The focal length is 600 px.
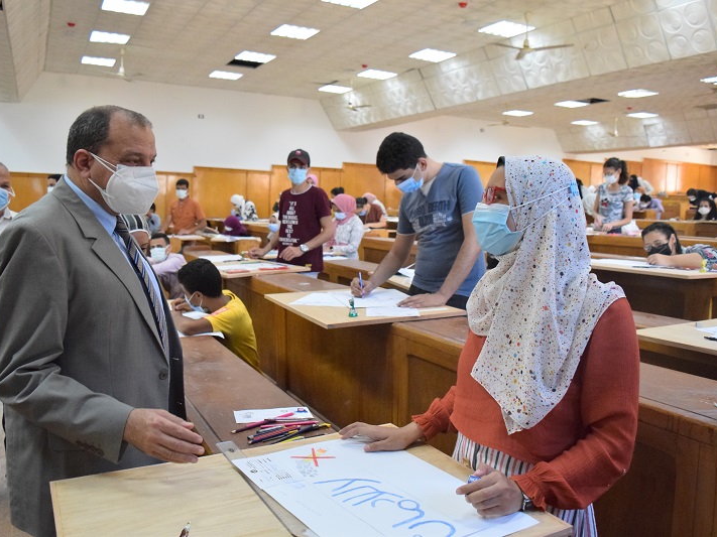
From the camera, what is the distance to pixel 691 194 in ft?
38.7

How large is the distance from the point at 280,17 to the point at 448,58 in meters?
3.73

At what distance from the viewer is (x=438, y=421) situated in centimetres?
139

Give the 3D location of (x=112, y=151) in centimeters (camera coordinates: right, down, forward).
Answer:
(-53, -25, 130)

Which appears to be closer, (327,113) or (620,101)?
(620,101)

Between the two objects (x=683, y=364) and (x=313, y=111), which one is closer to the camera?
(x=683, y=364)

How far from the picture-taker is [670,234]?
457 centimetres

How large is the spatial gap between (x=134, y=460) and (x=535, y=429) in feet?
2.80

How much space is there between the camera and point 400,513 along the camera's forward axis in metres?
1.00

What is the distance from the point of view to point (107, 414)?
112 centimetres

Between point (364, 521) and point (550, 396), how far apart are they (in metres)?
0.44

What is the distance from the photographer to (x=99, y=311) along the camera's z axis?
3.93ft

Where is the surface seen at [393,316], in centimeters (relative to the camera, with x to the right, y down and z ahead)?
(15, 20, 252)

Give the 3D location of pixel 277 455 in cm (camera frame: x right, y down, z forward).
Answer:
(-16, 38, 123)

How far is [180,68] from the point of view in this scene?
1166 centimetres

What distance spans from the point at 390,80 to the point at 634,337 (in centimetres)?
1237

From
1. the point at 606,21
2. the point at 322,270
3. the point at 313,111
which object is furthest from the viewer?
the point at 313,111

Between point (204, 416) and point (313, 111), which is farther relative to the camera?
point (313, 111)

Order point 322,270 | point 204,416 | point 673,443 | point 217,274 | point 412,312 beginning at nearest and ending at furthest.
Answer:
point 673,443 < point 204,416 < point 412,312 < point 217,274 < point 322,270

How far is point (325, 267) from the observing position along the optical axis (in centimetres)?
562

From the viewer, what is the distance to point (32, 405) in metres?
1.12

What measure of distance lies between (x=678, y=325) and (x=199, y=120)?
12.6 m

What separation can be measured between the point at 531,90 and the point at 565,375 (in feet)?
32.8
